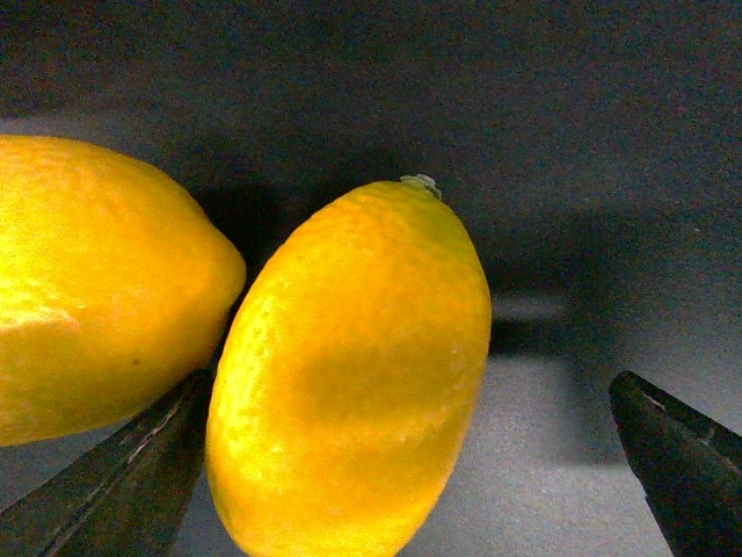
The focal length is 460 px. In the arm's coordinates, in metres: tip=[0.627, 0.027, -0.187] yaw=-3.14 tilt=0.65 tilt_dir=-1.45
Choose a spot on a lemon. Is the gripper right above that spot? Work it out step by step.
Lemon: pixel (348, 371)
Going straight down, the gripper lands at: (407, 387)
Error right in the picture ≈ -0.009 m
Error up in the picture ≈ 0.005 m
Picture right, in the arm's axes = (cos(yaw), sin(yaw)) = (cos(-3.14), sin(-3.14)) = (-1.000, -0.002)
Picture up, in the arm's axes = (-sin(yaw), cos(yaw)) = (0.002, -1.000)
Move = error right × picture right + error up × picture up = -0.009 × (-1.000, -0.002) + 0.005 × (0.002, -1.000) = (0.009, -0.005) m
New position = tip + move = (0.627, 0.027) + (0.009, -0.005) = (0.636, 0.022) m
Distance to move = √(0.009² + (-0.005)²) = 0.010 m
Lined up (within 0.02 m)? 0.010 < 0.02, so yes
